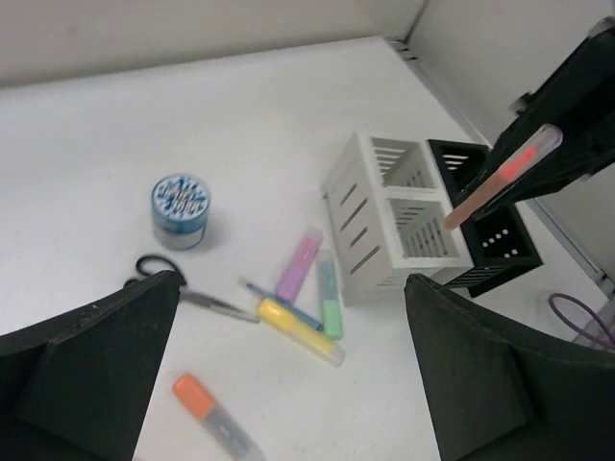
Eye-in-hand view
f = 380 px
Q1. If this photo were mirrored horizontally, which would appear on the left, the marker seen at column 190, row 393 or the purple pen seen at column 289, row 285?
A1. the purple pen

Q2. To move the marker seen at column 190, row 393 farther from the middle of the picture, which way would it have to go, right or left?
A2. left

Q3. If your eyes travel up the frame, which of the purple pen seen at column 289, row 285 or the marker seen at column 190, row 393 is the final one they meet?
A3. the purple pen

